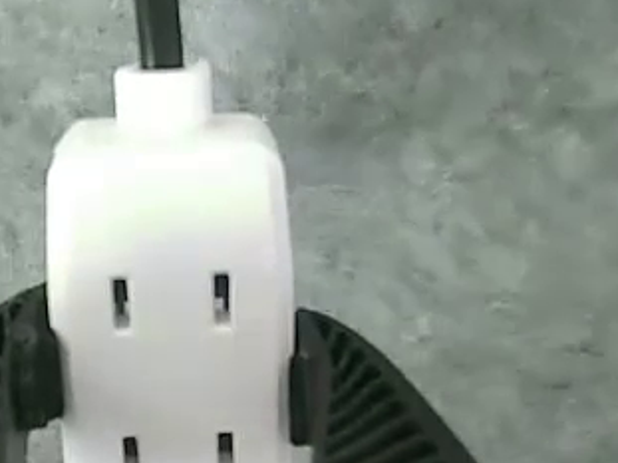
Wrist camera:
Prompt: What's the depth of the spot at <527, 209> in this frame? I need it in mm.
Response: It's about 209 mm away.

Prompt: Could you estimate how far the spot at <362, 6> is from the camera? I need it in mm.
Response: It's roughly 203 mm from the lens.

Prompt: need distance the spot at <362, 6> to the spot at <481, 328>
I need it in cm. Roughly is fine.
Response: Roughly 8 cm.

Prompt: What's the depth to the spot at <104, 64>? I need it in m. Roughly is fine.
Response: Maybe 0.20 m.

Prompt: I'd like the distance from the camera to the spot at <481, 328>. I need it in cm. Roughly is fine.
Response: Roughly 21 cm.

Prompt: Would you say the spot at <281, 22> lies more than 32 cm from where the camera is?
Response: no

